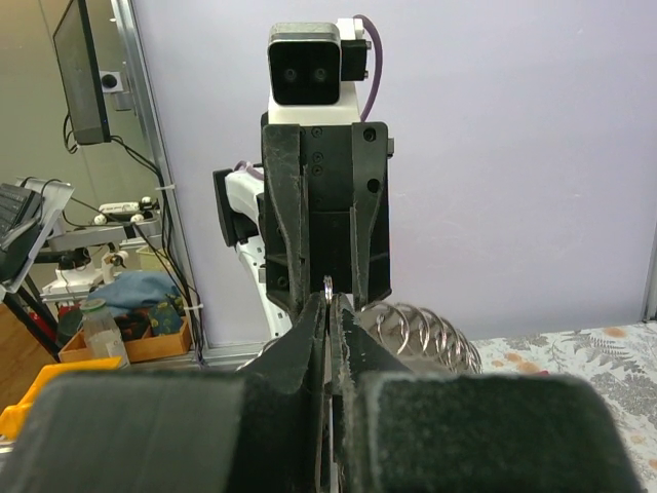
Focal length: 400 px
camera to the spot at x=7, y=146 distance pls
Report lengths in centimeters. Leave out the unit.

217.5

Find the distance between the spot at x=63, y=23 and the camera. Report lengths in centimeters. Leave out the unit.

64.8

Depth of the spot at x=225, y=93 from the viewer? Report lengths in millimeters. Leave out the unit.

743

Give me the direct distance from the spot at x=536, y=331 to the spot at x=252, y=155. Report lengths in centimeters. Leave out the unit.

74.1

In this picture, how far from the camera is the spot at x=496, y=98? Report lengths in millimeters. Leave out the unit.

759

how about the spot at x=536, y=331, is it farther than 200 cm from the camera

No

